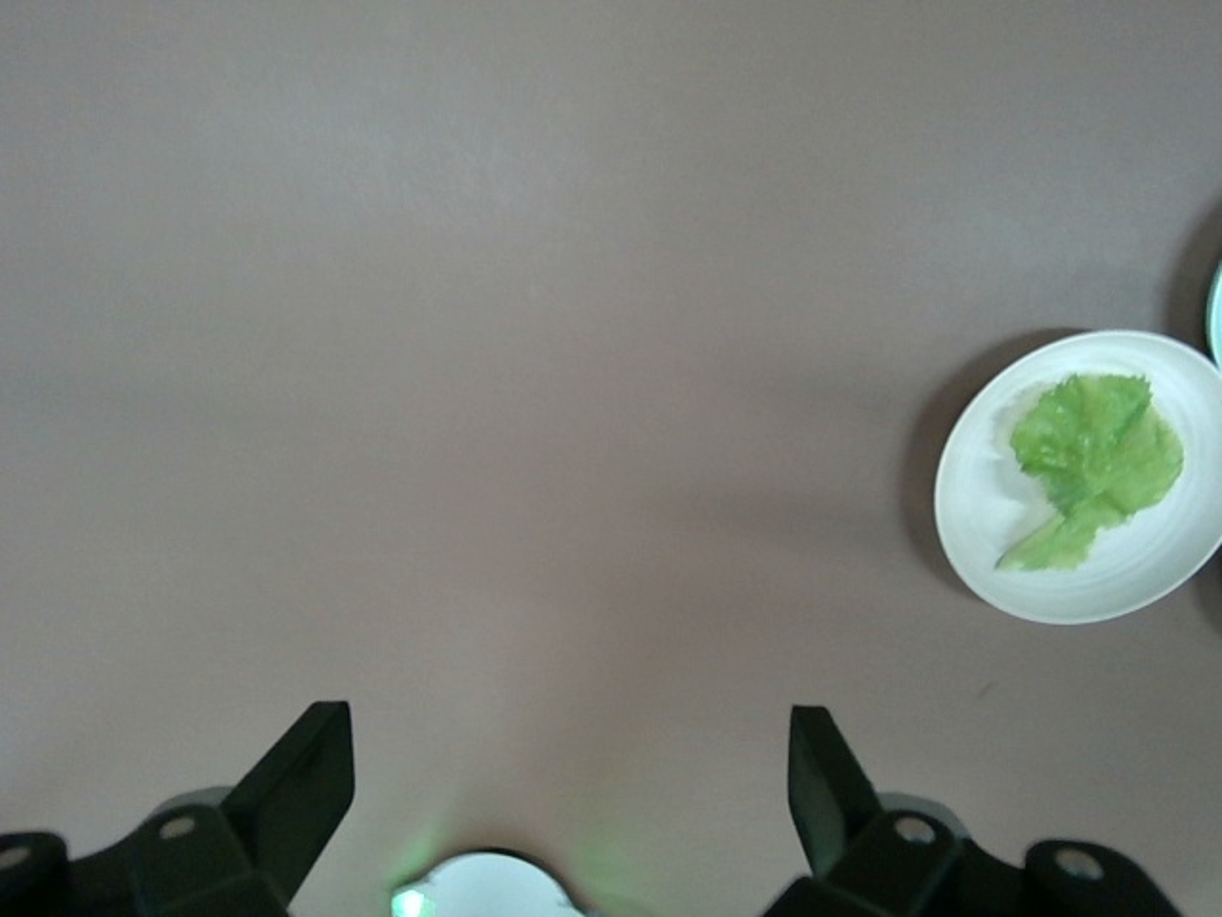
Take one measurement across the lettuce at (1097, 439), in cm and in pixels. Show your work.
Real size ≈ 14.1 cm
Opposite edges: (1085, 558), (1104, 375)
Size in the image = √((1104 - 1085)² + (558 - 375)²) = 184 px
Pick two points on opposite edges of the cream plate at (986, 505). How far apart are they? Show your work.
Real size ≈ 22.1 cm
Opposite edges: (1078, 335), (1078, 621)
Size in the image = 621 - 335 = 286 px
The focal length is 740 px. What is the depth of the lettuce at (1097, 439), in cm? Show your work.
Depth = focal length · real size / size in the image = 740 · 14.1 / 184 = 56.7 cm
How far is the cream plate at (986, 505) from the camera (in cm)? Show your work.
Depth = focal length · real size / size in the image = 740 · 22.1 / 286 = 57.2 cm
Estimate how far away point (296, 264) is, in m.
0.552
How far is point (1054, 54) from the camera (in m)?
0.494
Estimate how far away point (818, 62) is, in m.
0.501
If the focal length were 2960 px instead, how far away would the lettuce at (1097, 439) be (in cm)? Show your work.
Depth = focal length · real size / size in the image = 2960 · 14.1 / 184 = 226.8 cm
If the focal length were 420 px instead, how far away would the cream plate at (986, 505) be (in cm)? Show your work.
Depth = focal length · real size / size in the image = 420 · 22.1 / 286 = 32.5 cm
